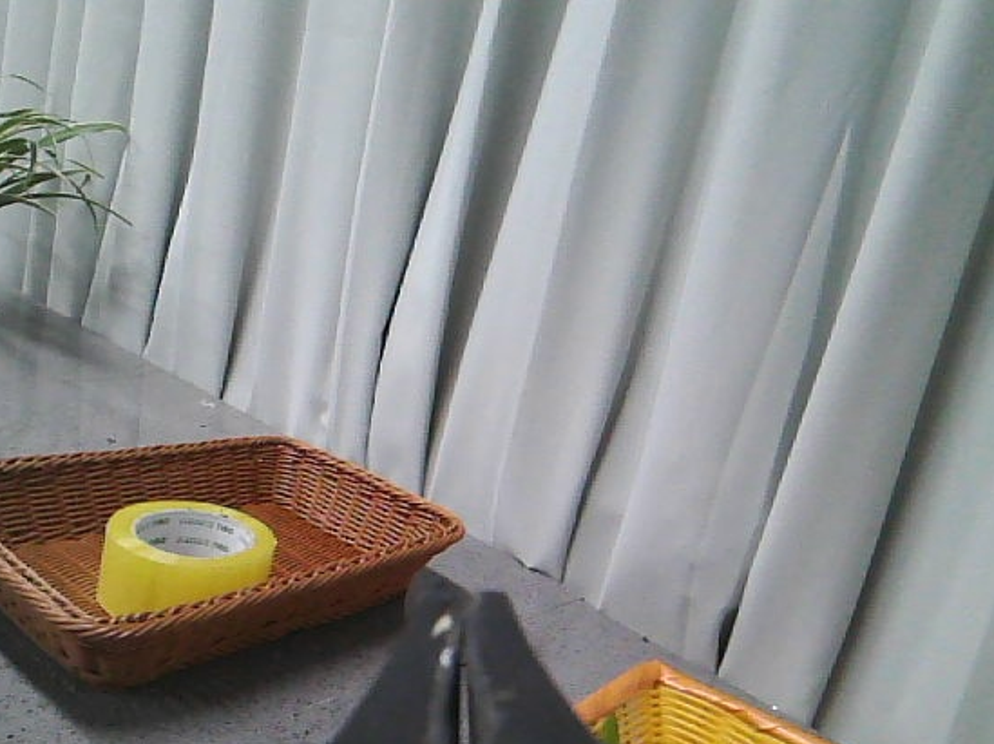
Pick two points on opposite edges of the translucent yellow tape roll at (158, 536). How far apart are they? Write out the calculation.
True size ~ 10.9 cm
Opposite edges: (101, 562), (275, 541)
Apparent size = sqrt((275 - 101)**2 + (562 - 541)**2) = 175 px
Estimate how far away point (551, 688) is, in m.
0.09
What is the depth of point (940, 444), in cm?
63.2
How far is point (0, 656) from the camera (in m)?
0.53
